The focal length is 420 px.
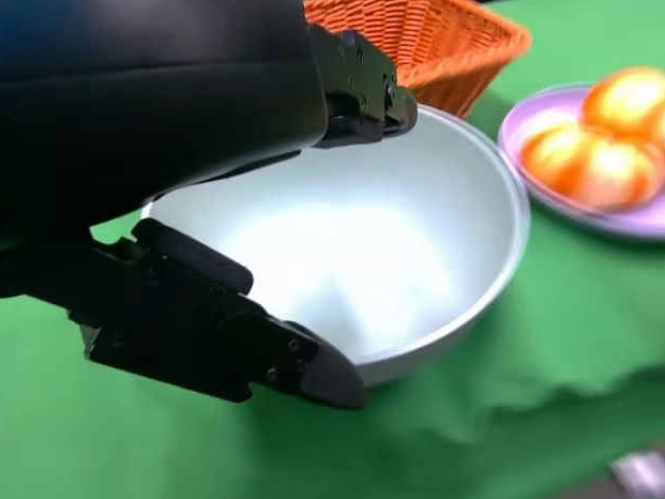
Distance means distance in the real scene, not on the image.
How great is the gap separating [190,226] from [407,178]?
0.480 feet

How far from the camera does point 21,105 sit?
0.061m

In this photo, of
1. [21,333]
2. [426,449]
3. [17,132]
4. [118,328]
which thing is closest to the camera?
[17,132]

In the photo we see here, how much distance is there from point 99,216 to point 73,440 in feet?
0.773

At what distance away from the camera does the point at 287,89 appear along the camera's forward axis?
0.093 meters

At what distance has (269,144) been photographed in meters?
0.093

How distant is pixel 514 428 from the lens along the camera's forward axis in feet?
0.780

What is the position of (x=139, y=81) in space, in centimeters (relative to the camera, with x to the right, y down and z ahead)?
(-3.3, -2.8, 7.1)

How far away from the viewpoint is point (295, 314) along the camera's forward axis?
0.919 feet

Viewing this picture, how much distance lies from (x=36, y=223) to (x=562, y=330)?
286mm

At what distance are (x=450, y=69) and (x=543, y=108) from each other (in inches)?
5.43

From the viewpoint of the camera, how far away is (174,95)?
0.075 m

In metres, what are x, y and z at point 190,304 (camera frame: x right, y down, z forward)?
(-0.034, 0.013, 0.102)

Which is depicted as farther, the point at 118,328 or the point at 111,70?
the point at 118,328

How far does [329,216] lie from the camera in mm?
306

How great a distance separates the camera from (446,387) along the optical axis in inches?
9.78

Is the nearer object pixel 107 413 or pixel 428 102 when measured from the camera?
pixel 107 413

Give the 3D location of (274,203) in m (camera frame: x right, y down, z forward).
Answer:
(-0.041, -0.032, 0.301)

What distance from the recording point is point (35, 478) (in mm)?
233

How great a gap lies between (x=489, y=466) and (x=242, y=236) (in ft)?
0.679

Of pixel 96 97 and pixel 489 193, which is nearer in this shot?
pixel 96 97

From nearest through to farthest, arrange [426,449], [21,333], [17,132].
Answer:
[17,132] → [426,449] → [21,333]

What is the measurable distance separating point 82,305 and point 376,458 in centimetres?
19.0
